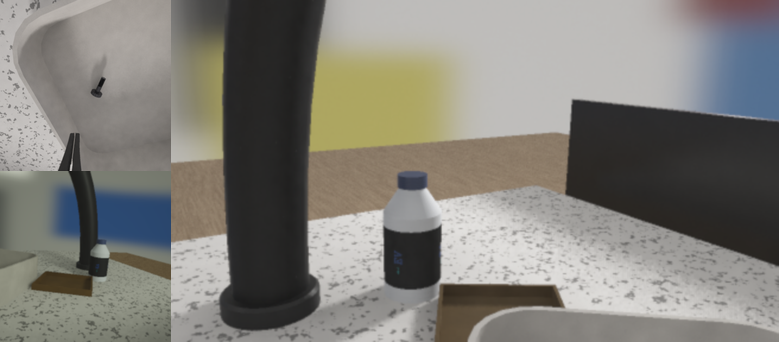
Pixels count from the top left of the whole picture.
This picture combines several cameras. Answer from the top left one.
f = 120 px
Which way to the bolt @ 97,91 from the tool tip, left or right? right
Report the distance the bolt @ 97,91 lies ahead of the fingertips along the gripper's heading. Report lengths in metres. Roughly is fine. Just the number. 0.10
